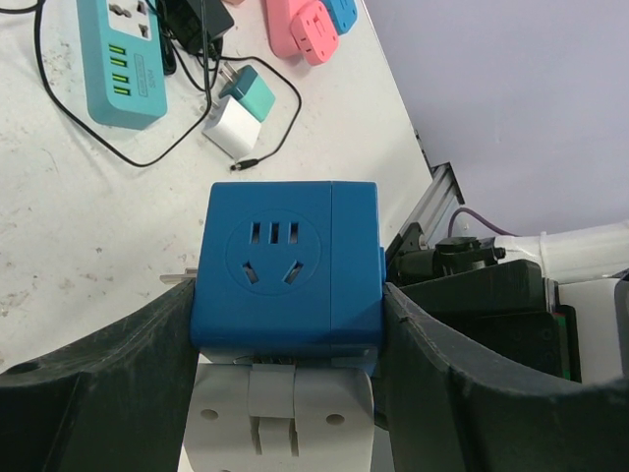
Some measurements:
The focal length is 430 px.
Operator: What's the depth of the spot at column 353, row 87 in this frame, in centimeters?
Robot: That's 61.9 cm.
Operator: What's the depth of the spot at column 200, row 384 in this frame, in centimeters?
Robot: That's 13.4 cm.
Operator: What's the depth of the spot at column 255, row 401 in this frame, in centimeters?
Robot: That's 13.1 cm.
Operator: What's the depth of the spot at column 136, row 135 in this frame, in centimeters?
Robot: That's 34.1 cm.
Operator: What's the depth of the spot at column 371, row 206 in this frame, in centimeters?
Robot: That's 14.5 cm.
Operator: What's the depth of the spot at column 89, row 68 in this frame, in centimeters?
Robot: That's 30.9 cm.
